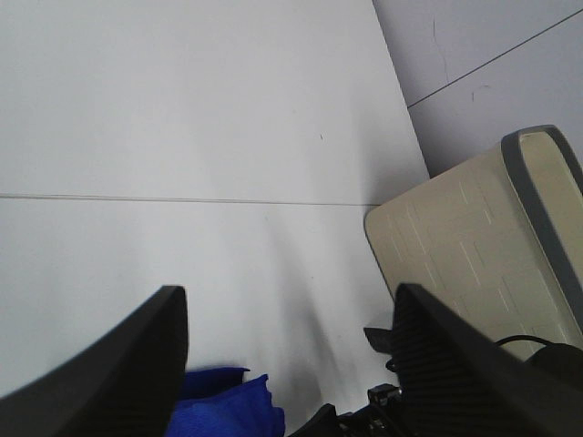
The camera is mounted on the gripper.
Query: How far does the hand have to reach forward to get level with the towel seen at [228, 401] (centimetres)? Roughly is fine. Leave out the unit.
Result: 16
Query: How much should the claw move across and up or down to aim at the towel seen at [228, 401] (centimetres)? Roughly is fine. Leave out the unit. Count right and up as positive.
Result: [-4, -19]
